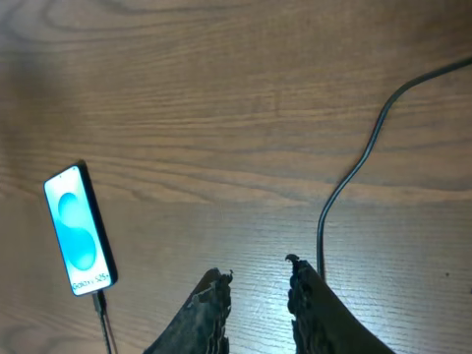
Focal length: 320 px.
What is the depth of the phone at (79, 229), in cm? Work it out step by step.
Physical size: about 15.6 cm
Edge pixels: (63, 171), (97, 290)
Size in pixels = sqrt((97 - 63)^2 + (290 - 171)^2) = 124 px
Depth = focal length * physical size / size in pixels = 320 * 15.6 / 124 = 40.3 cm
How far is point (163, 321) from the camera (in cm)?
36.3
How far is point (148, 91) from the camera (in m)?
0.365
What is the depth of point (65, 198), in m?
0.407
